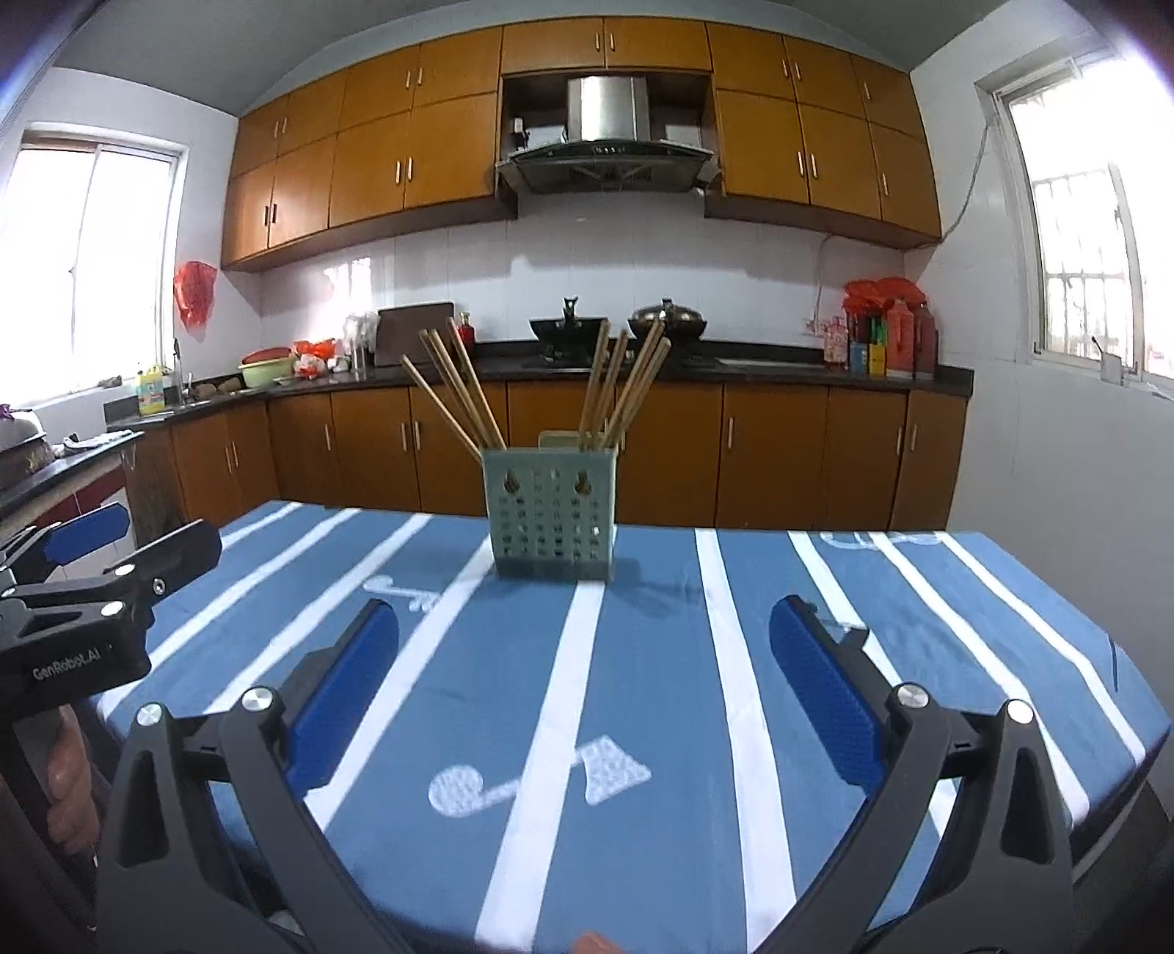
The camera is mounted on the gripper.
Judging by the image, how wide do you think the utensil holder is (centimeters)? 12.8
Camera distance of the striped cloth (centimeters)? 24.6
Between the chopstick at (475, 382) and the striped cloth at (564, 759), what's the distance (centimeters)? 32.0
